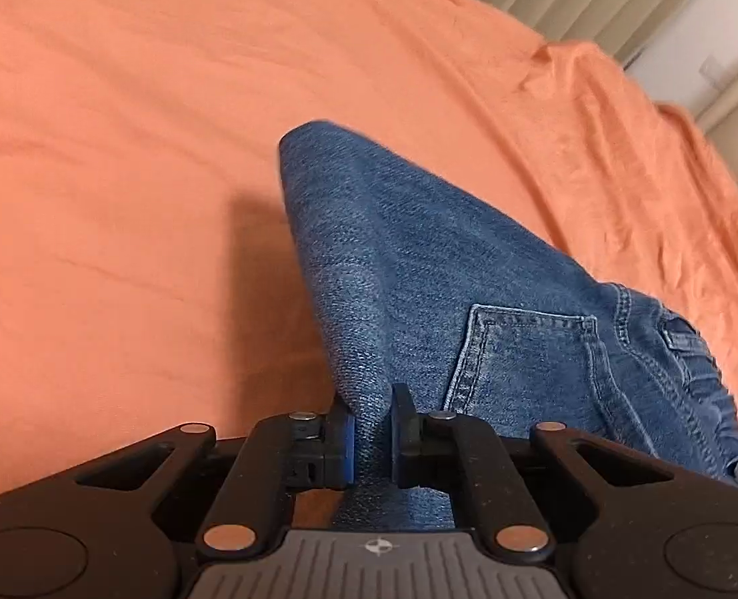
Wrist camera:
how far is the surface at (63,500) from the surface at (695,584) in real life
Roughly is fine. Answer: 0.09 meters
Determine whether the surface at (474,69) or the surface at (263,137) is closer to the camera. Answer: The surface at (263,137)
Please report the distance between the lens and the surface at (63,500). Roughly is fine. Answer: 0.06 meters
